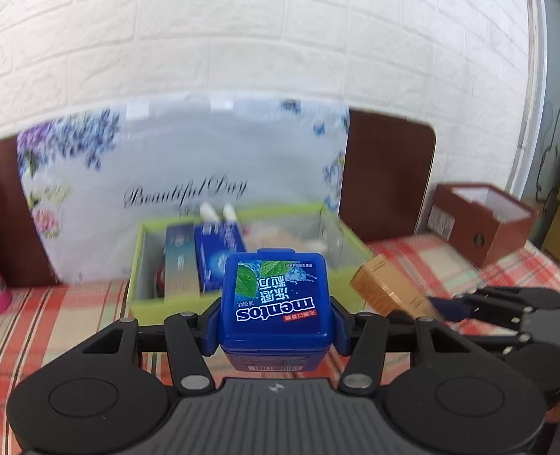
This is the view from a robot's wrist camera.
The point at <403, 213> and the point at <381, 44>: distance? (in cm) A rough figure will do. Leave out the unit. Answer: 32
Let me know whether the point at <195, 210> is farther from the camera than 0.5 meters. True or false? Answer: False
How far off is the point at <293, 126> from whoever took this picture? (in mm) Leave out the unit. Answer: 357
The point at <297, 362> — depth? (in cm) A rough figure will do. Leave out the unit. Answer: 12
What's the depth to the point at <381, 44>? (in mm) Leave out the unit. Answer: 352
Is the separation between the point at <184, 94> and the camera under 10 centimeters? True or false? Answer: False
